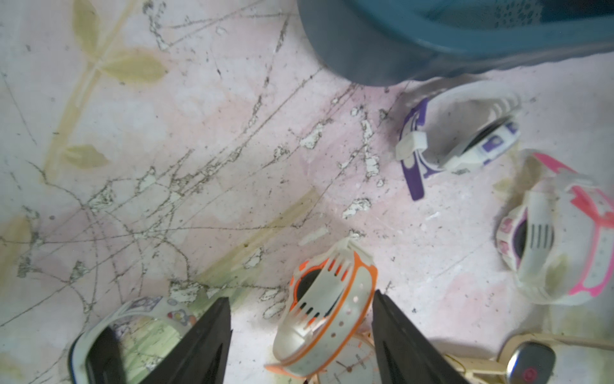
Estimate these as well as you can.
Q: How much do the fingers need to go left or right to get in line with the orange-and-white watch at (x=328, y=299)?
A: Right: 1.2 cm
